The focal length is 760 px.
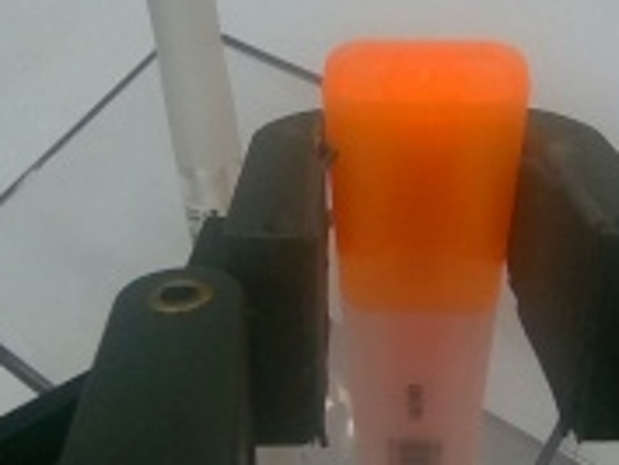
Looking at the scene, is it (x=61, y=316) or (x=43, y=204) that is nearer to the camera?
(x=61, y=316)

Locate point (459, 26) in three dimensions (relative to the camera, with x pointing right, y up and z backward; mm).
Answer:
(53, 73, -262)

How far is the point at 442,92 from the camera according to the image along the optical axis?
87 mm

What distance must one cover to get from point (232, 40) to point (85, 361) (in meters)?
0.126

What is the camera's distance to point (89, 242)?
23.9 centimetres

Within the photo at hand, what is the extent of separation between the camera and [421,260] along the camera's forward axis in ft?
0.316

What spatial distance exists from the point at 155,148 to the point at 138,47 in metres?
0.051

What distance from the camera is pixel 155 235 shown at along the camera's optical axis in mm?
236

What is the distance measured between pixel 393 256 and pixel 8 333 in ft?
0.536

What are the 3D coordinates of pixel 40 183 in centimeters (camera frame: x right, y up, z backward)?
(-8.7, 1.6, -25.5)

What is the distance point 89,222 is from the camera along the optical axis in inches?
9.57

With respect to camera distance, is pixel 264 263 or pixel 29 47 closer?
pixel 264 263

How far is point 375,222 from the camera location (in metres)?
0.094

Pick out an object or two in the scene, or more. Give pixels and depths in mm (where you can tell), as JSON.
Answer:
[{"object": "clear plastic holder", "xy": [1, 330]}, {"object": "frosted white pen", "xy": [190, 61], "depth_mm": 123}, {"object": "orange highlighter", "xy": [424, 270], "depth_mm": 97}]

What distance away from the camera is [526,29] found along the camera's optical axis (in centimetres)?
25.6

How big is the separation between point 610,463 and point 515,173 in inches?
4.58

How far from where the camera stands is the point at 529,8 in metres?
0.261

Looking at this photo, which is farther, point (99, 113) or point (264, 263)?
point (99, 113)
